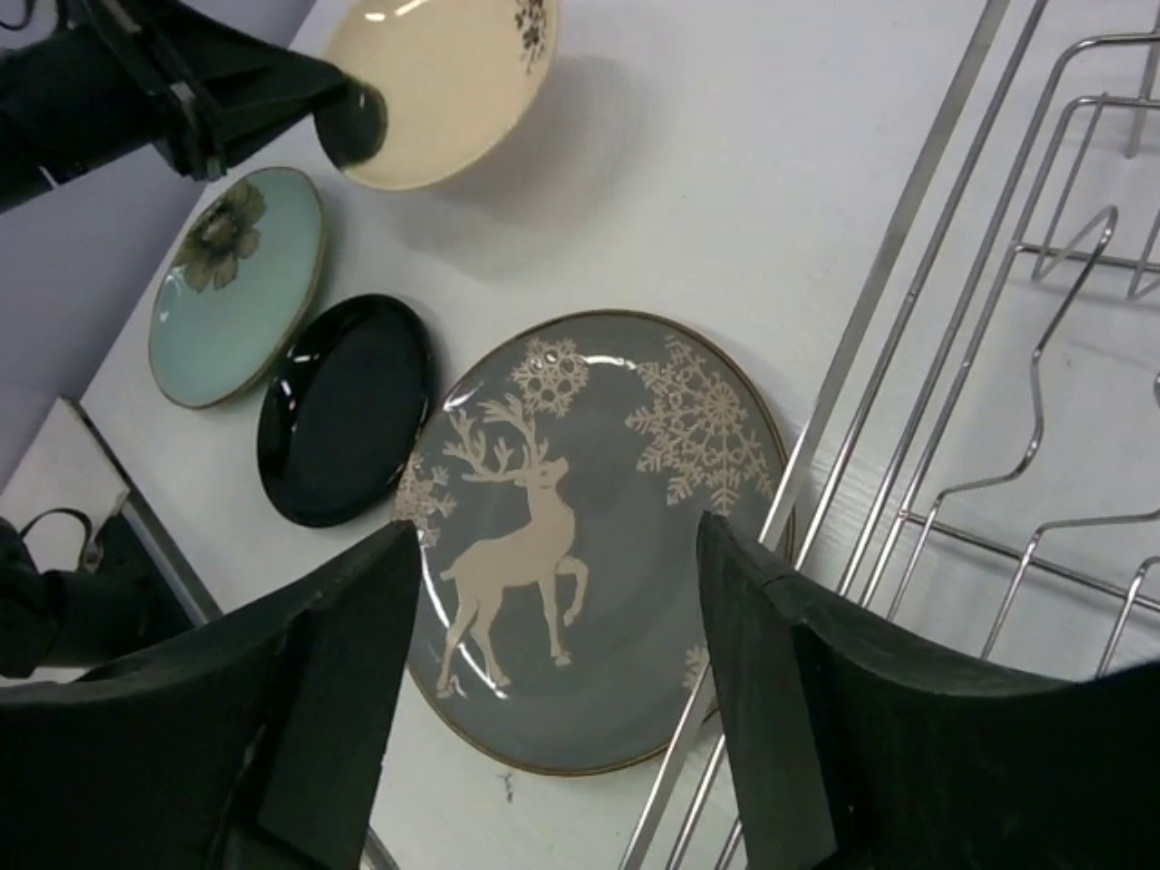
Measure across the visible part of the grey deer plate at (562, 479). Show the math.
Real size ≈ 20.8 cm
Edge pixels: (480, 747), (658, 320)
Apparent size = √((658 - 480)² + (747 - 320)²) = 463 px
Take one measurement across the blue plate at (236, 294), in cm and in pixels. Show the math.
Real size ≈ 19.6 cm
Edge pixels: (180, 403), (296, 171)
Apparent size = √((296 - 180)² + (403 - 171)²) = 259 px
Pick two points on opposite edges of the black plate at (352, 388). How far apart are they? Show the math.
Real size ≈ 14.6 cm
Edge pixels: (295, 520), (393, 300)
Apparent size = √((393 - 295)² + (520 - 300)²) = 241 px
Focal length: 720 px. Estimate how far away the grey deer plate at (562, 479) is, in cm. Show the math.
Distance = focal length × real size / apparent size = 720 × 20.8 / 463 = 32.3 cm
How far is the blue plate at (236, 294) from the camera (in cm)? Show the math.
Distance = focal length × real size / apparent size = 720 × 19.6 / 259 = 54.5 cm
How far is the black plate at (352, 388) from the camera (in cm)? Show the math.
Distance = focal length × real size / apparent size = 720 × 14.6 / 241 = 43.6 cm
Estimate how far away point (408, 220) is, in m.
0.478
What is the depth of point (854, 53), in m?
0.342
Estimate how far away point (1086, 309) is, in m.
0.263
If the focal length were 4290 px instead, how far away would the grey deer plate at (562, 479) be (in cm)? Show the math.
Distance = focal length × real size / apparent size = 4290 × 20.8 / 463 = 192.7 cm
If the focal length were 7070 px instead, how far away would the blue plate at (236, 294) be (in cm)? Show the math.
Distance = focal length × real size / apparent size = 7070 × 19.6 / 259 = 535.0 cm
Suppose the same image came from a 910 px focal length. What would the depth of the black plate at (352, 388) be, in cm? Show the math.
Distance = focal length × real size / apparent size = 910 × 14.6 / 241 = 55.1 cm
